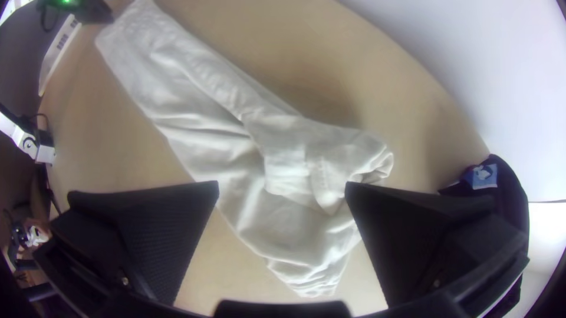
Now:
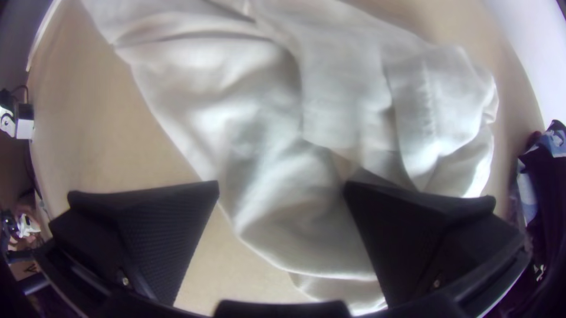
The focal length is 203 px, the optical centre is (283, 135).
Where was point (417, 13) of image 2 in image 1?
[350, 100]
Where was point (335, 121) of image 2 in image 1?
[280, 183]
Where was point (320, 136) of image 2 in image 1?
[274, 189]
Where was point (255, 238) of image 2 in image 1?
[246, 237]
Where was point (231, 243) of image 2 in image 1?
[232, 243]
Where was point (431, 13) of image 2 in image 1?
[363, 97]
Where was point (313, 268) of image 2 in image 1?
[275, 252]
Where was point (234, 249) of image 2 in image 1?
[234, 247]
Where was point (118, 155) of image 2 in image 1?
hidden
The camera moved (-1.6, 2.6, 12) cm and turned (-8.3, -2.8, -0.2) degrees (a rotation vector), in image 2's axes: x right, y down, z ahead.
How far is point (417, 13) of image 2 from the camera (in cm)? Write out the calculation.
Same point in image 1: (350, 100)
Lens distortion: too large to triangulate
Depth ~ 12.6 cm
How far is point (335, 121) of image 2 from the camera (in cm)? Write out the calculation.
Same point in image 1: (280, 183)
Lens distortion: small
With the camera's turn undone = (280, 183) rotated by (8.3, 2.8, 0.2) degrees = (290, 153)
Parallax in x = 290 - 335 = -45 px
Pixels from centre = 290 - 283 = 7 px
Depth = (focal length * move right - pixels from centre * move ahead) / parallax = (203 * (-1.6) - 7 * 12) / (-45) = (-324.8 - 84) / (-45) = -408.8 / (-45) = 9.1 cm
